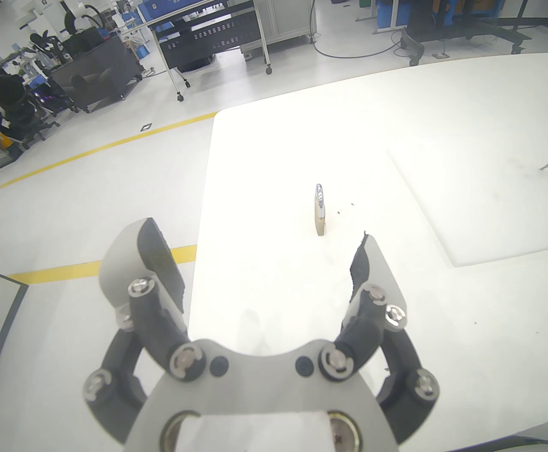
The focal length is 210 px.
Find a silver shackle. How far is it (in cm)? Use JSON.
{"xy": [318, 212], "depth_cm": 23.2}
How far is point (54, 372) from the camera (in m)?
0.991
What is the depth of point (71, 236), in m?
1.557
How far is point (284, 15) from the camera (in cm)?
241.8
